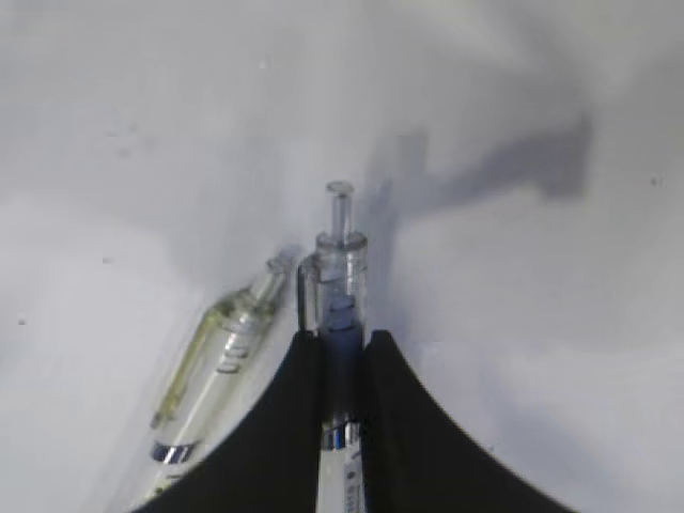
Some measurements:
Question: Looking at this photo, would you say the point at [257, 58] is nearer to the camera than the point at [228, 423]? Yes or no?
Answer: Yes.

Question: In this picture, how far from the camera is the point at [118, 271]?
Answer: Roughly 0.136 metres.

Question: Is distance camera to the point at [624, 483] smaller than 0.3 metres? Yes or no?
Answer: Yes.

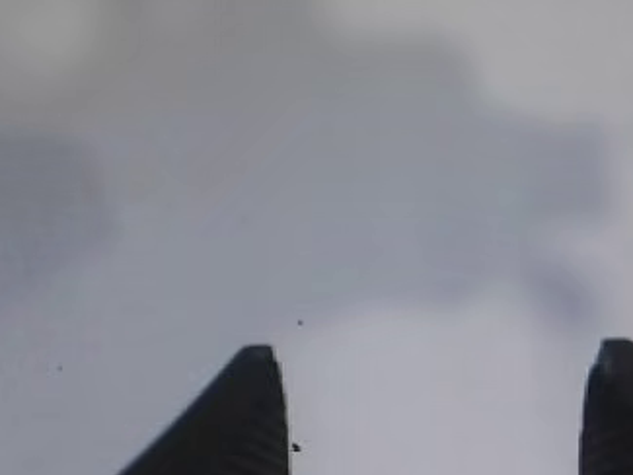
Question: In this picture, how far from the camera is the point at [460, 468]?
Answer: Roughly 0.228 metres.

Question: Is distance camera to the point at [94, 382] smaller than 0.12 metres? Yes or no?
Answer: No.

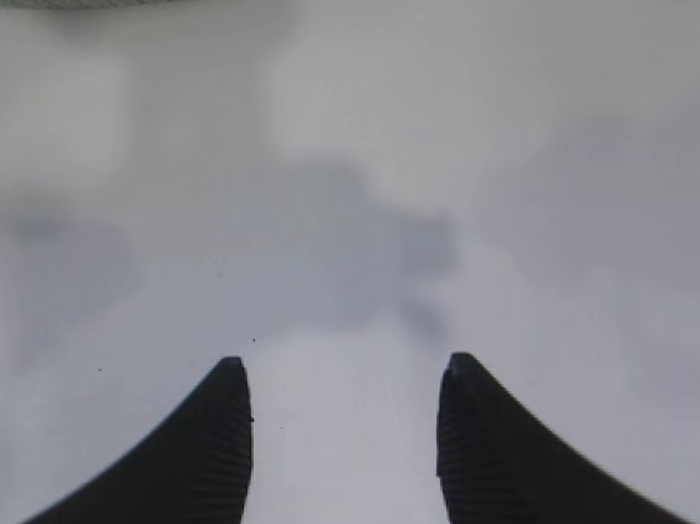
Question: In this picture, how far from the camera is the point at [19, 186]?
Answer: Roughly 0.228 metres.

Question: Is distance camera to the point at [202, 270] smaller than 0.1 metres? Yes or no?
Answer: No.

